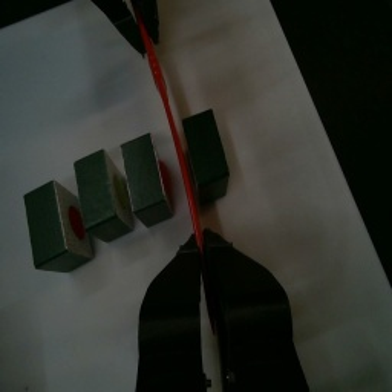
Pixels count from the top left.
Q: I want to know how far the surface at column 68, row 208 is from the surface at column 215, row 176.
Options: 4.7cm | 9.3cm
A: 9.3cm
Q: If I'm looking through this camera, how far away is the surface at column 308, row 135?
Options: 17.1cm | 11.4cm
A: 17.1cm
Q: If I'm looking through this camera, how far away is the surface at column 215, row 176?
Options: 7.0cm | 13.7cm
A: 13.7cm
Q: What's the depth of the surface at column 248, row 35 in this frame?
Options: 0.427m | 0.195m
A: 0.195m
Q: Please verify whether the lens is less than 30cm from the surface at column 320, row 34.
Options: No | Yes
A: Yes
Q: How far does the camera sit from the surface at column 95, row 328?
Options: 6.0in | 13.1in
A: 6.0in
